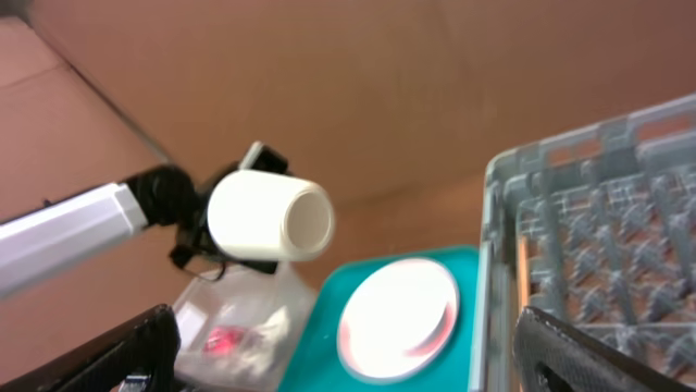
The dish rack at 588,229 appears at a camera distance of 412 mm.
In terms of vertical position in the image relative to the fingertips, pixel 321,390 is further down.
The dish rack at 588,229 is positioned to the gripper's right.
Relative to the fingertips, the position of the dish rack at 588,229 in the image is higher.
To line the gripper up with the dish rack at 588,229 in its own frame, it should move 285 mm right and 137 mm down.
